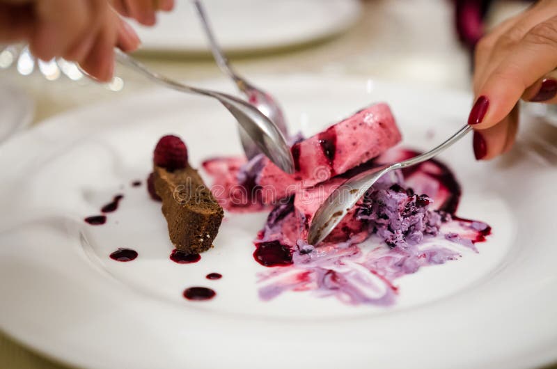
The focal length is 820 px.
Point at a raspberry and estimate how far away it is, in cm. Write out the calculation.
Location: (170, 153)
Edge pixels: (163, 136), (178, 168)
Span in the image = √((178 - 163)² + (168 - 136)²) = 35 px
Actual span ≈ 1.7 cm
Depth = focal length · actual span / span in the image = 820 · 1.7 / 35 = 39.8 cm
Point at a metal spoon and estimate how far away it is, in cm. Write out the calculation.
Location: (236, 108)
Edge pixels: (116, 48), (293, 161)
Span in the image = √((293 - 116)² + (161 - 48)²) = 210 px
Actual span ≈ 9.8 cm
Depth = focal length · actual span / span in the image = 820 · 9.8 / 210 = 38.3 cm
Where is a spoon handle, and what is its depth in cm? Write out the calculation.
Location: (156, 75)
Edge pixels: (114, 53), (217, 97)
Span in the image = √((217 - 114)² + (97 - 53)²) = 112 px
Actual span ≈ 5.4 cm
Depth = focal length · actual span / span in the image = 820 · 5.4 / 112 = 39.5 cm
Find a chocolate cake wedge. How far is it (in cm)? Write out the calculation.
Location: (185, 202)
Edge pixels: (160, 141), (205, 250)
Span in the image = √((205 - 160)² + (250 - 141)²) = 118 px
Actual span ≈ 5.3 cm
Depth = focal length · actual span / span in the image = 820 · 5.3 / 118 = 36.8 cm
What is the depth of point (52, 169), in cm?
40.8
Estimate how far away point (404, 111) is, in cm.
47.7
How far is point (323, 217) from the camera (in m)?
0.363
